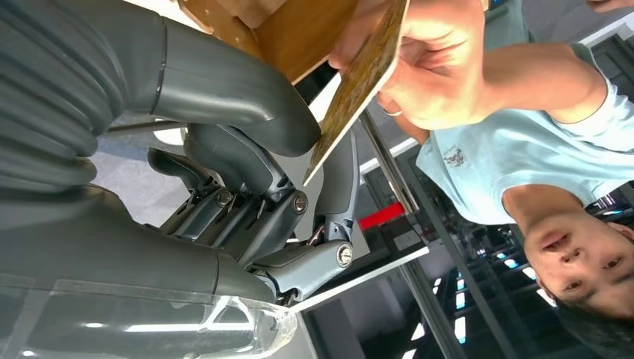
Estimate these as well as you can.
Query: how far is the spot at pixel (567, 171) from the spot at pixel (340, 282) in real life
A rough figure will do. Tell me briefly.
Result: ~56 centimetres
Query: How far does the camera sit from the spot at pixel (574, 185)? A rough figure will do. Tell me briefly.
Result: Estimated at 63 centimetres.
Query: Estimate how far from the lens the spot at pixel (340, 282) is. A rough figure will do. Tell me briefly.
Result: Roughly 88 centimetres from the viewpoint.
Query: What distance is the spot at pixel (567, 171) from the camera at? A rough figure will do. Tell me briefly.
Result: 64 centimetres from the camera.
